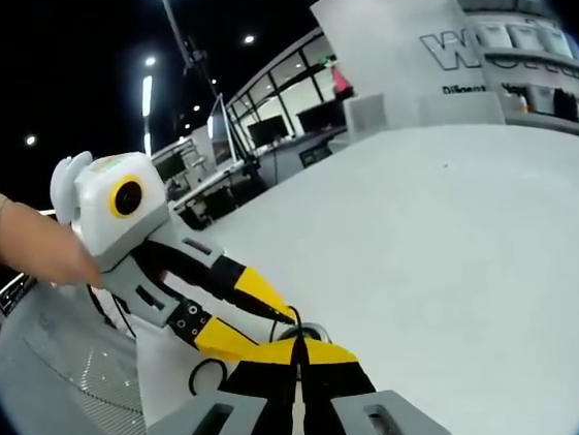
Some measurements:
(1) From the camera, how far is the point at column 280, row 84 in centimetres?
Solution: 337.3
(2) Can you measure the point at column 311, row 159 to the point at column 361, row 104 in centimetres?
Solution: 69.6
(3) does the point at column 311, row 159 exceed 100 centimeters in distance from the camera
Write 1 for yes and 0 for no.
Solution: 1
(4) I want the one farther from the camera, the point at column 383, row 147 or the point at column 308, row 274.
Solution: point at column 383, row 147
(5) Depth to the point at column 304, row 262, please. Answer in centimetres.
Solution: 25.6
(6) What's the camera's distance to the point at column 443, row 259 in centimetres?
Solution: 16.5
(7) What distance separates the point at column 383, row 147 from the point at column 304, row 262 in centimetres?
Solution: 57.9
(8) How far is the point at column 361, row 104 from me, looking through this camera in centimetres?
Solution: 146.9
